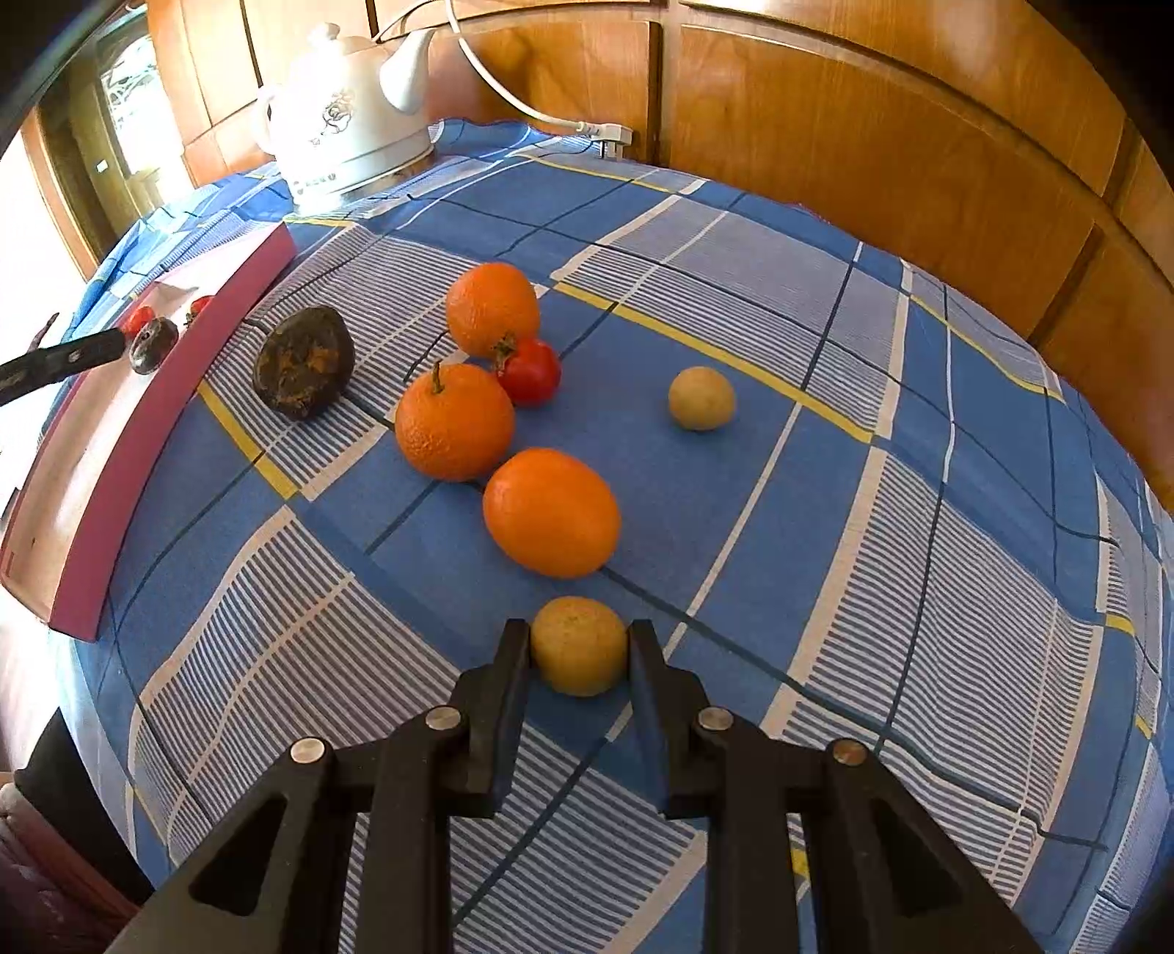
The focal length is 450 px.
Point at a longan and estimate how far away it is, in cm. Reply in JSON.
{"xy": [579, 644], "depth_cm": 10.9}
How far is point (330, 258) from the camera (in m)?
0.23
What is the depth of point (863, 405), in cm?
16.8
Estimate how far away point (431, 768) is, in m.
0.07
